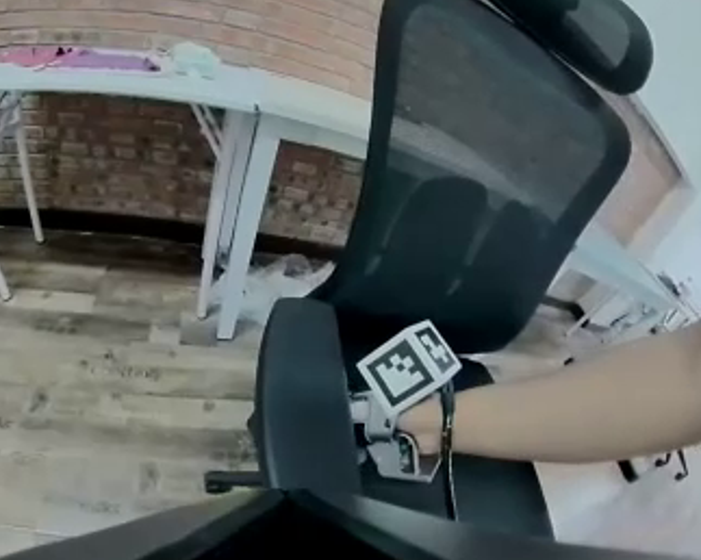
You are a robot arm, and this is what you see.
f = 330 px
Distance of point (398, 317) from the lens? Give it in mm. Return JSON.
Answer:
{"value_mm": 576}
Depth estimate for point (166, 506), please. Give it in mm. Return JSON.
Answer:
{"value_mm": 569}
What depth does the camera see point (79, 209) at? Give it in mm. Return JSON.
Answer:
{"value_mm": 1063}
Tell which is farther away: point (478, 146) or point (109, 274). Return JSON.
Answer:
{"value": "point (109, 274)"}
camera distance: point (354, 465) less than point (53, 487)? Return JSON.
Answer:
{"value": true}
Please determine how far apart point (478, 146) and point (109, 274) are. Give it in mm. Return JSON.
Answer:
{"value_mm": 1213}
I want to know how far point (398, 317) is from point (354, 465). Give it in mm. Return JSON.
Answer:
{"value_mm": 360}
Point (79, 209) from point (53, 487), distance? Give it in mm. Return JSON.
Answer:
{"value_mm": 1091}
